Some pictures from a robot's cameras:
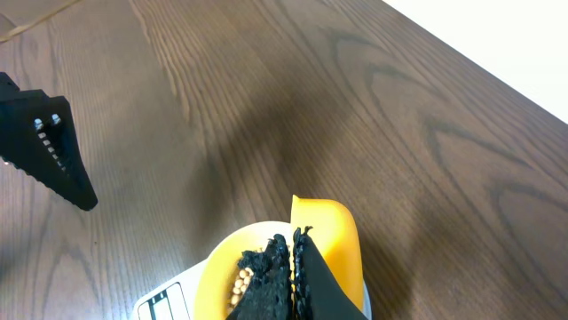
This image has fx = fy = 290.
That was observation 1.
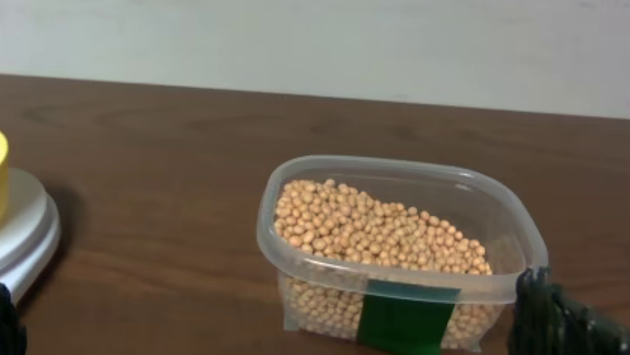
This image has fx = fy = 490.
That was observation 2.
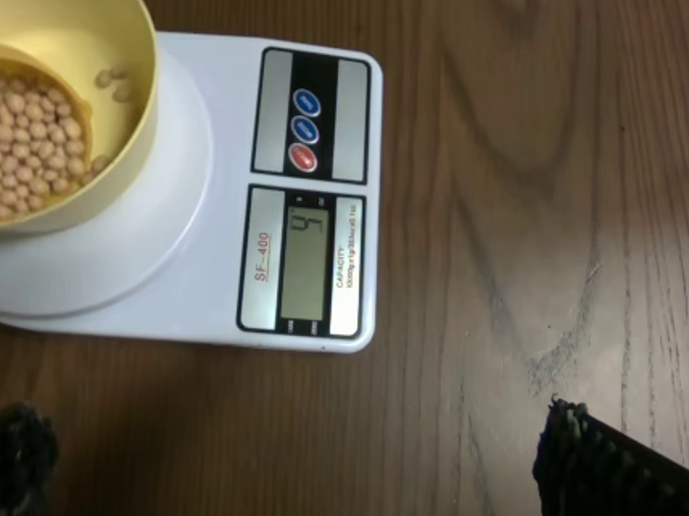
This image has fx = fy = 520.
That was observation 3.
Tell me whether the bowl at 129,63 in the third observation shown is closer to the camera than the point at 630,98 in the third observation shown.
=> Yes.
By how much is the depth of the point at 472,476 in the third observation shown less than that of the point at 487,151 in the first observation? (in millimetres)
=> 66
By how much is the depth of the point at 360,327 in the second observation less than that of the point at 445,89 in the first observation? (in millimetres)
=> 68
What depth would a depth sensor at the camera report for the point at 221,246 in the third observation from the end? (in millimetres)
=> 234
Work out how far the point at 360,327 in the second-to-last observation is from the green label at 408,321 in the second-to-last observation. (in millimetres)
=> 28
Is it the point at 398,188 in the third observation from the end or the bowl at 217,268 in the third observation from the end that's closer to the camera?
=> bowl at 217,268 in the third observation from the end
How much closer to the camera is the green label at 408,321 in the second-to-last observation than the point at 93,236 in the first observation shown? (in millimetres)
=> 92
